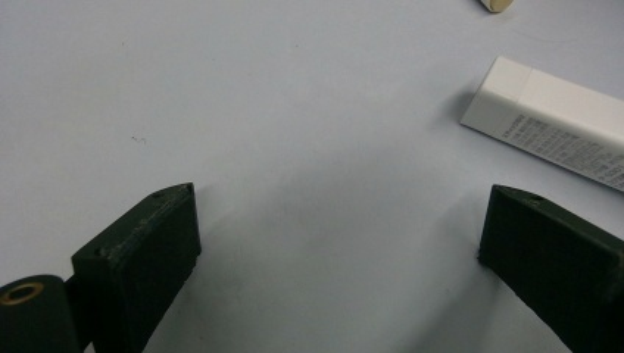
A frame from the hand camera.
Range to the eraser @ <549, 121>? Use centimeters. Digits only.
10.0

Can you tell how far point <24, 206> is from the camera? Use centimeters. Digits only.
10.8

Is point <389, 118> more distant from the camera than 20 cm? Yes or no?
no

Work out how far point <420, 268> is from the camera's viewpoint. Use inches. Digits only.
3.9

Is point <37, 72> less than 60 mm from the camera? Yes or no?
no

